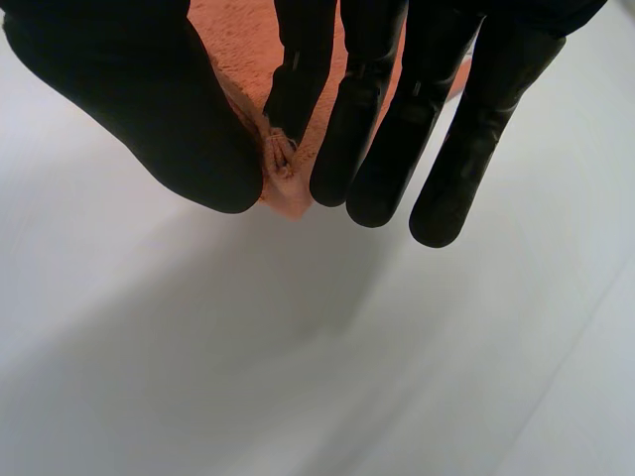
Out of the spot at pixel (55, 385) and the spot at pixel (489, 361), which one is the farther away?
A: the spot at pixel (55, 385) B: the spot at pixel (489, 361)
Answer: B: the spot at pixel (489, 361)
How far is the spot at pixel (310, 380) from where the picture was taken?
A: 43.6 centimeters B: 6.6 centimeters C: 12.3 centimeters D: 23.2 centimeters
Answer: D: 23.2 centimeters
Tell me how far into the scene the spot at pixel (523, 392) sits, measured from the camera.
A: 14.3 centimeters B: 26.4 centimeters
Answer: B: 26.4 centimeters
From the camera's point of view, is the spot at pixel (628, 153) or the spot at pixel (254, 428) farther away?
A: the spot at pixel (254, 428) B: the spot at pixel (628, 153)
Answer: B: the spot at pixel (628, 153)
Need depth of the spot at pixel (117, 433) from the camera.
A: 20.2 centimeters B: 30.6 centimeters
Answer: A: 20.2 centimeters
